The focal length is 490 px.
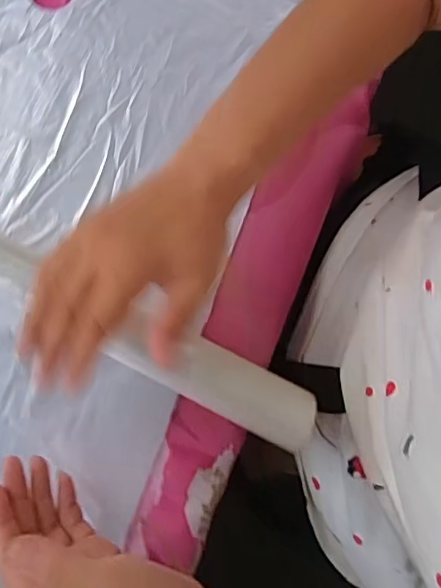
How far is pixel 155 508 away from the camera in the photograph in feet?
1.247

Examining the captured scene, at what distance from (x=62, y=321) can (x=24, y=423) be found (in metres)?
0.143

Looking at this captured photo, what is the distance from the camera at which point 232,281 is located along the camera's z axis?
426mm

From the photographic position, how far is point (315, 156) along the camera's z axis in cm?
40.8

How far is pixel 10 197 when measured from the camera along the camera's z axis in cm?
35.8

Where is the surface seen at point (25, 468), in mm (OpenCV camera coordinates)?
(-126, 102, 324)

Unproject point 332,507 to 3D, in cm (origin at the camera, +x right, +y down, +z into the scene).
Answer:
(6.8, 13.8, 43.2)

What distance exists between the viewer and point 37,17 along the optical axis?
360 mm

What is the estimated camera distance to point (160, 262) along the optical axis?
25.2 cm

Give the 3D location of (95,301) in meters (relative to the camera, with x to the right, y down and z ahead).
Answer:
(-0.064, 0.001, 0.245)

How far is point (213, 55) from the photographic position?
1.287 feet

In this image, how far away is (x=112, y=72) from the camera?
1.221 feet

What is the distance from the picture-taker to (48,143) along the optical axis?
0.364 m
